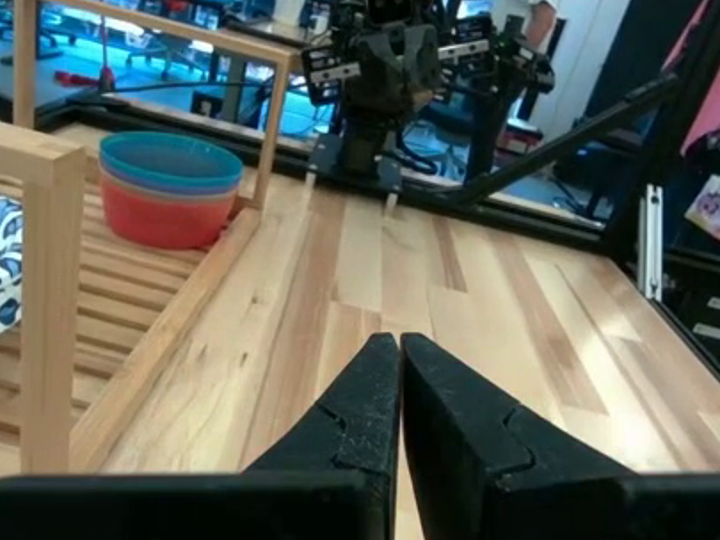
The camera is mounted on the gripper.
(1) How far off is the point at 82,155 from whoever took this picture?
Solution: 0.18 meters.
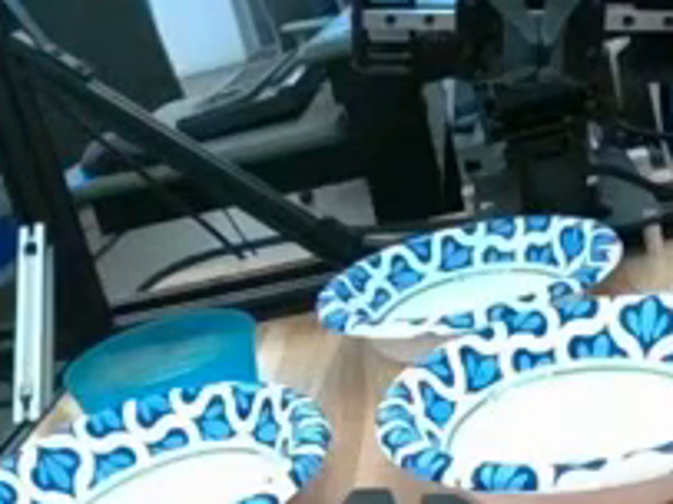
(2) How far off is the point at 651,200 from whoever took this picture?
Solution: 0.76 meters.
